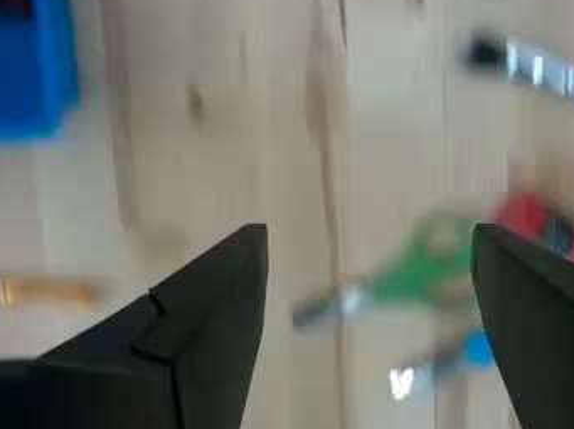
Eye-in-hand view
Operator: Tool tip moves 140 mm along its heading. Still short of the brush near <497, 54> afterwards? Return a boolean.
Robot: true
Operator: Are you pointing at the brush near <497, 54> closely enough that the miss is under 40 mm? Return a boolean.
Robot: false
